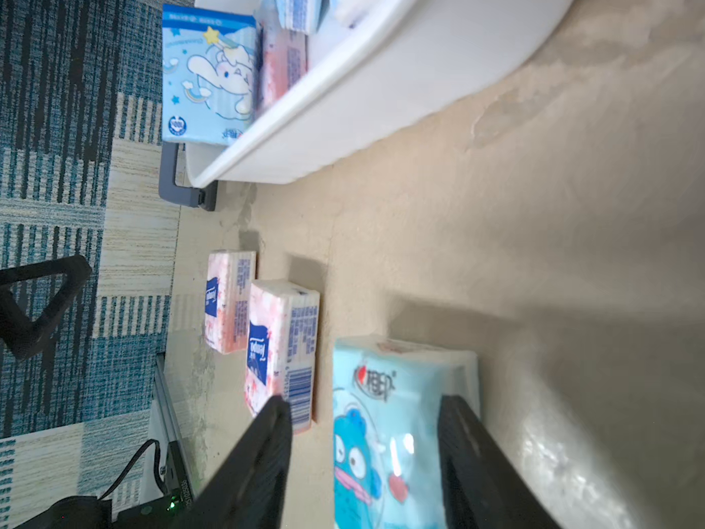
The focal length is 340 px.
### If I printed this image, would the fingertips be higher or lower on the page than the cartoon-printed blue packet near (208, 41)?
Lower

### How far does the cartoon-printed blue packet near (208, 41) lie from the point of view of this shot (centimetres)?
20.6 centimeters

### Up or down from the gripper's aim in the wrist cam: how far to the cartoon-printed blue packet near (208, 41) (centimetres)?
8.7 centimeters up

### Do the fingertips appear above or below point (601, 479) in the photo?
Above

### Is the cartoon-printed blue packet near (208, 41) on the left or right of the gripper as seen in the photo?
Left

